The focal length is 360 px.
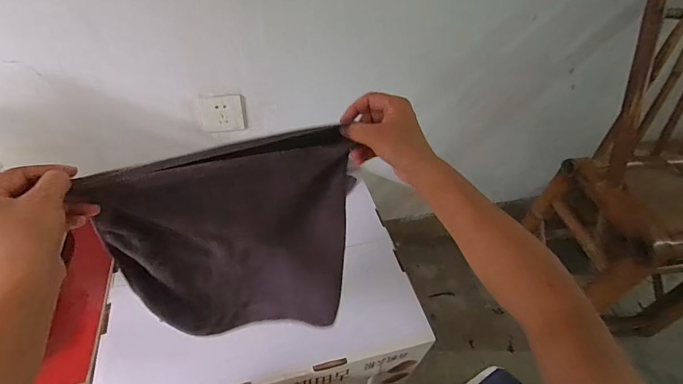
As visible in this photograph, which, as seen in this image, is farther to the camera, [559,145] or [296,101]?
[559,145]

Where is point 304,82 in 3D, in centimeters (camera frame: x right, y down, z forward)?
(-8.6, -25.2, 83.8)

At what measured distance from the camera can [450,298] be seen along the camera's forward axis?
113.7cm

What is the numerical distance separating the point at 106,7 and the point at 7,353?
56.8 cm

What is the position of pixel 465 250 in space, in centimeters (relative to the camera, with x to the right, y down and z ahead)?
(14.0, 6.6, 40.9)

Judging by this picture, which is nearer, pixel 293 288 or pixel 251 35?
pixel 293 288

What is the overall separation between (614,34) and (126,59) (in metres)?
0.995

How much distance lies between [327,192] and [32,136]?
634 millimetres

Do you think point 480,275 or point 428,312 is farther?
point 428,312

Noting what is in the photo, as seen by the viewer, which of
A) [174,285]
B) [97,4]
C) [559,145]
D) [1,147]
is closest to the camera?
[174,285]

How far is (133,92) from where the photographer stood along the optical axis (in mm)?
711

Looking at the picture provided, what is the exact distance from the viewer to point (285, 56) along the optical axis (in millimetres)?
756

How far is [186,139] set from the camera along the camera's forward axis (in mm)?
793

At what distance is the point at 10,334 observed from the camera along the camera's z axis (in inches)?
10.02

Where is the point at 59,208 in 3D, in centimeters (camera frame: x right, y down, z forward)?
(-23.8, 1.4, 30.6)

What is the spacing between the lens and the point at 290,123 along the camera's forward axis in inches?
33.92

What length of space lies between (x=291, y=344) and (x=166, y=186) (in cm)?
55.4

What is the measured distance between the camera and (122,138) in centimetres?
76.6

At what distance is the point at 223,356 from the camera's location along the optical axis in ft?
2.492

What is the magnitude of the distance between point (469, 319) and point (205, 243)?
0.894 meters

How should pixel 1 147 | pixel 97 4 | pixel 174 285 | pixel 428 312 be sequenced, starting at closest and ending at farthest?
pixel 174 285 → pixel 97 4 → pixel 1 147 → pixel 428 312

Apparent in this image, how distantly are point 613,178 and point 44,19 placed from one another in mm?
1206

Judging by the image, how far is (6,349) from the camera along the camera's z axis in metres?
0.250
